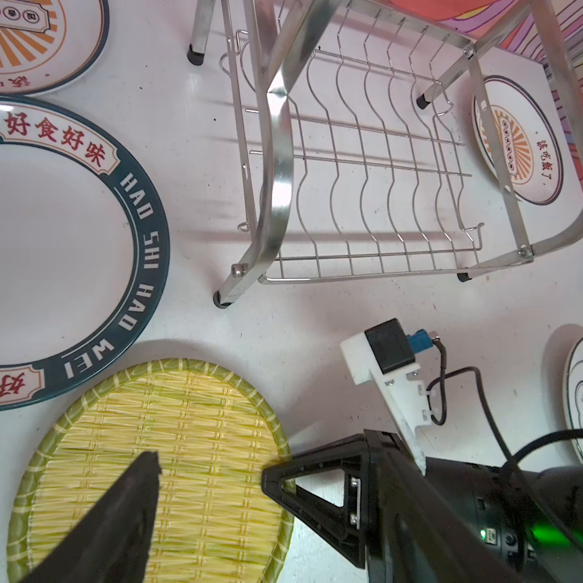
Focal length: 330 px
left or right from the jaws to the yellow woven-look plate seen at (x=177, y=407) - Left.
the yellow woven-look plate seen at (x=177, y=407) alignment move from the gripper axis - 7cm left and 10cm down.
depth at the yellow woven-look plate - 24cm.
